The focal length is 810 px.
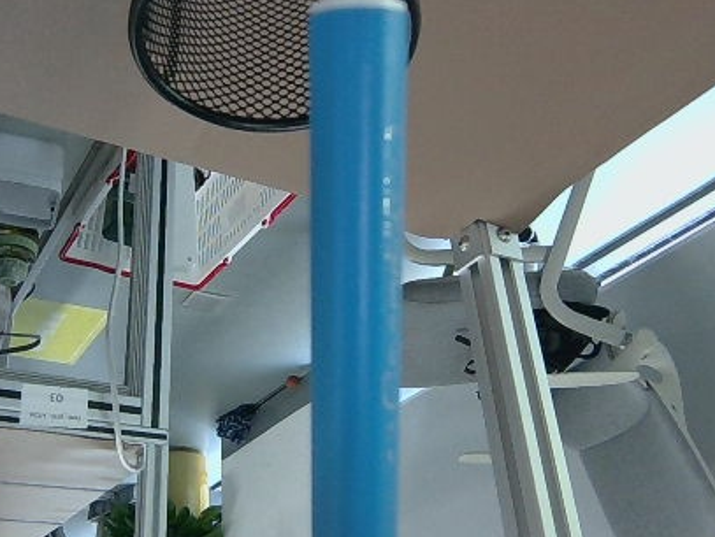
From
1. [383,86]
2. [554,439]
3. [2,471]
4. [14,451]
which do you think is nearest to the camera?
[383,86]

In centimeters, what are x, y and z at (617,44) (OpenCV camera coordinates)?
(12.9, -11.2, 41.4)

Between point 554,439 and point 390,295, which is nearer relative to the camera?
point 390,295

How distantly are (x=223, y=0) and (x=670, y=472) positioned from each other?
1.684 meters

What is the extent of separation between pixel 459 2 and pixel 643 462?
161.7 cm

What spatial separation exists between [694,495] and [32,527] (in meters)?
1.288

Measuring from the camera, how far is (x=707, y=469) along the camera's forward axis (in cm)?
171.9

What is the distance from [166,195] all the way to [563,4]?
2.976 ft

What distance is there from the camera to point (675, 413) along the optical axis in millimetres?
1704

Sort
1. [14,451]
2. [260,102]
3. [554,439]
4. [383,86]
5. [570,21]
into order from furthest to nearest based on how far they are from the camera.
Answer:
[14,451] → [554,439] → [570,21] → [260,102] → [383,86]

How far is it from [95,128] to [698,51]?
1.031 feet

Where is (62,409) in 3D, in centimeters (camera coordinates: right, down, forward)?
(-36.3, 17.5, 97.5)

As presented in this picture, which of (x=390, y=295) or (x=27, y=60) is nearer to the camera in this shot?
(x=390, y=295)

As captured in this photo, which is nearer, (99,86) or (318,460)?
(318,460)

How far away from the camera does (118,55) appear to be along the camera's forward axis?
0.383m

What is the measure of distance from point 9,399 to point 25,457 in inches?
4.92

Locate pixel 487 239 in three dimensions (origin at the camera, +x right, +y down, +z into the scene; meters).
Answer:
(0.085, -0.019, 0.542)

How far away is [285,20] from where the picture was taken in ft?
1.029

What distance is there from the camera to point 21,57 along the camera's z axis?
0.376m

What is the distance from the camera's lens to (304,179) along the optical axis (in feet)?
1.611

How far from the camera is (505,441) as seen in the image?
50.1 cm

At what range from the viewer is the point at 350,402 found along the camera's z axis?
106 millimetres

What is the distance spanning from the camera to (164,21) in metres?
0.273
